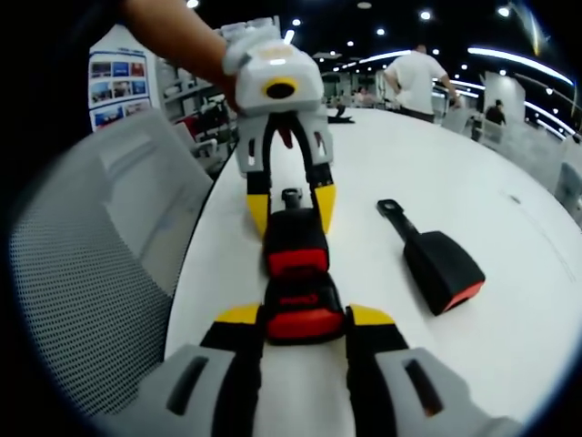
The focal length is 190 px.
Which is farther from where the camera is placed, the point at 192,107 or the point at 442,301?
the point at 192,107

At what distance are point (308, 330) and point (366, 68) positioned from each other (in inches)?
265.86

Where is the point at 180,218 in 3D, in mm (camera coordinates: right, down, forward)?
(-158, -6, 225)

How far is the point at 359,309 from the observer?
0.320ft

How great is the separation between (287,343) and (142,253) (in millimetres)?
165

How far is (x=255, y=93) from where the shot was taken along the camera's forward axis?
0.124 m

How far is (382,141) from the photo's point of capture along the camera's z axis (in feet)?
1.586

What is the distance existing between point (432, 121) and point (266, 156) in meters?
2.156

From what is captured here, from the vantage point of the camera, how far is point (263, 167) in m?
0.175

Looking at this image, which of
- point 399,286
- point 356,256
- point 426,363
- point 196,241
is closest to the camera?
point 426,363

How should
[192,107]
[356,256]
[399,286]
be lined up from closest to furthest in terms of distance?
[399,286] → [356,256] → [192,107]

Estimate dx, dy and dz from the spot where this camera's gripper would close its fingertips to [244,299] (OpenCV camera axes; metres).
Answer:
(-0.047, 0.000, 0.017)

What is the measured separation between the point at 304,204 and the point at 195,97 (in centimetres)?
302.9

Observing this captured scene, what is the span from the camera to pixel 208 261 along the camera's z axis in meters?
0.178

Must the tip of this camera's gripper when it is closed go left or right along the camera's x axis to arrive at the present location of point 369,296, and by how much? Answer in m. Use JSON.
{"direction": "right", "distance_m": 0.052}

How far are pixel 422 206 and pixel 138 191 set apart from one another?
0.363m

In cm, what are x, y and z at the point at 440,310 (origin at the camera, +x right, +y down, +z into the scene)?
(10.3, 6.3, 9.9)

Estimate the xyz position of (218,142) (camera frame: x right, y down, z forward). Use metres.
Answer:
(-0.909, -0.925, 1.943)

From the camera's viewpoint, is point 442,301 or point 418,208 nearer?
point 442,301

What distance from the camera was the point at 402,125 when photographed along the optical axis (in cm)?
74.6

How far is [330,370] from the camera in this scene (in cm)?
9.4

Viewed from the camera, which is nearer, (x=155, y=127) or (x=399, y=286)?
(x=399, y=286)

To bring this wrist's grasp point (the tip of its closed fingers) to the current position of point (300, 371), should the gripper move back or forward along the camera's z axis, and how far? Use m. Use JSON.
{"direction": "back", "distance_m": 0.030}

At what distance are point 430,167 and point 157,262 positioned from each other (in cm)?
49.5

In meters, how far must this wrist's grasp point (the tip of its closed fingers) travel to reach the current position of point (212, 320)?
0.073

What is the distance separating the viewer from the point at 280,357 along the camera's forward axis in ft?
0.341

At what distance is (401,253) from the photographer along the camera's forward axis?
0.164 meters
